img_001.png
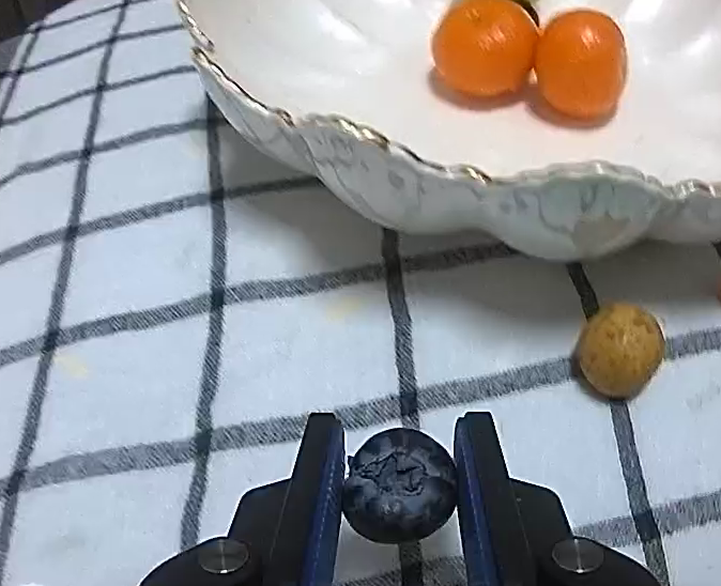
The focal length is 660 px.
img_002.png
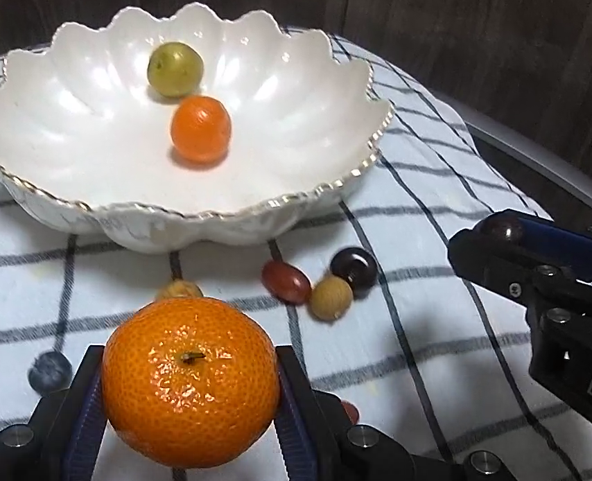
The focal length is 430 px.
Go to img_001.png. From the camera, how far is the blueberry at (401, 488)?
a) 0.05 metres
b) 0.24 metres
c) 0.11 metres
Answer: c
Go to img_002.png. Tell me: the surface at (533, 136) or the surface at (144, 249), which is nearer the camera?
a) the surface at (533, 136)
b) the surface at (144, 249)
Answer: b
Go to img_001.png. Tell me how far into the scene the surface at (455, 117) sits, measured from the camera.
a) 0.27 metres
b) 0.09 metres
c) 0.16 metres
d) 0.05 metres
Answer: a
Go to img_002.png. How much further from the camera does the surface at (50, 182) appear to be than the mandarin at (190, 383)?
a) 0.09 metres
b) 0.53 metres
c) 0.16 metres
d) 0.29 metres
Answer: c
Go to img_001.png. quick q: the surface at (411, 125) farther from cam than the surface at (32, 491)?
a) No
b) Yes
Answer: b
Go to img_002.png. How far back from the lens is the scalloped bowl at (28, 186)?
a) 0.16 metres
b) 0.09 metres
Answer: a
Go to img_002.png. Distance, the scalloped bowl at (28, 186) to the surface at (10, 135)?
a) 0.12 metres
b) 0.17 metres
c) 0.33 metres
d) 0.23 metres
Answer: a
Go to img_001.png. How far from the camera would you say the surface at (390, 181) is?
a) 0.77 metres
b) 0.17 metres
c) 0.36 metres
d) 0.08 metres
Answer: b
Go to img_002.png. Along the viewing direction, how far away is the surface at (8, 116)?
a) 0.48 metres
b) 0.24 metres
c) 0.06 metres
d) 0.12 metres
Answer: b
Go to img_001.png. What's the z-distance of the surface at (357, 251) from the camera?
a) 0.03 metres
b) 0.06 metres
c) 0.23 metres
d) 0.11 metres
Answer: c
